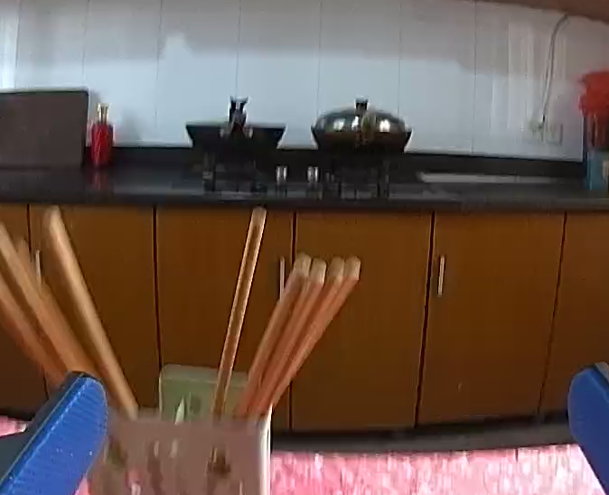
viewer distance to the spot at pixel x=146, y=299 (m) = 1.525
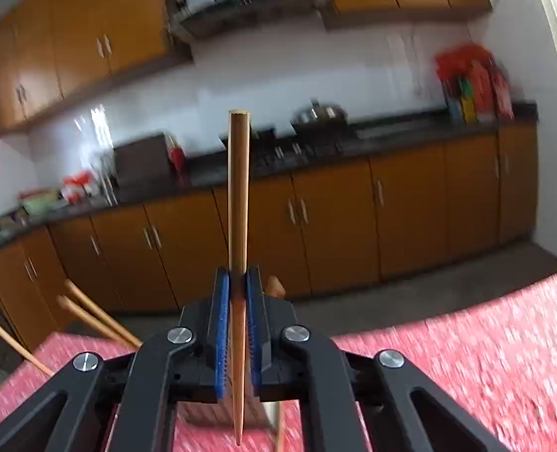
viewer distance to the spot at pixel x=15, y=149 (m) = 1.737
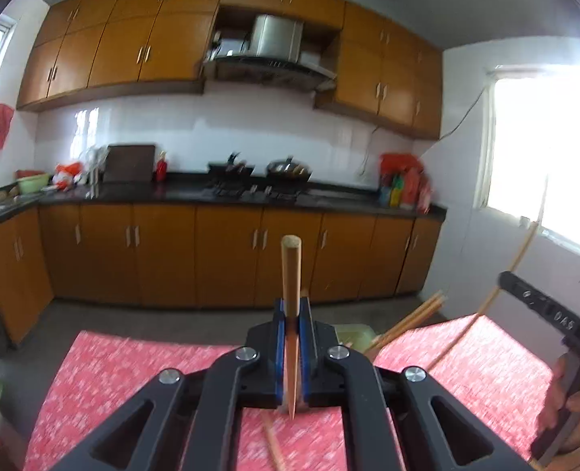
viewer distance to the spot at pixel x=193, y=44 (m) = 1.139
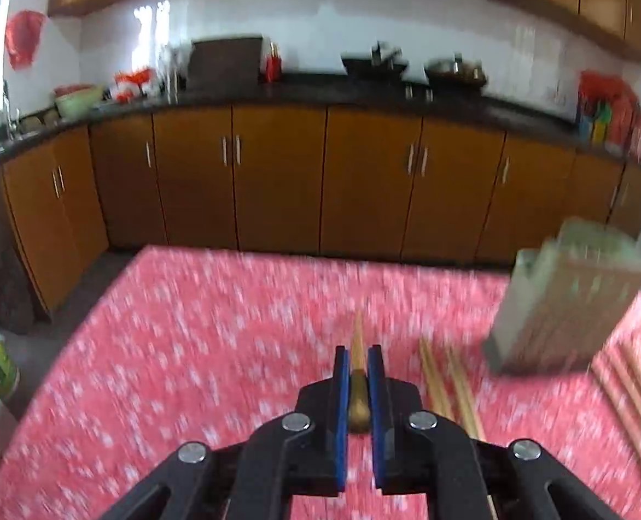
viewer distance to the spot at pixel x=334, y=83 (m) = 1.600
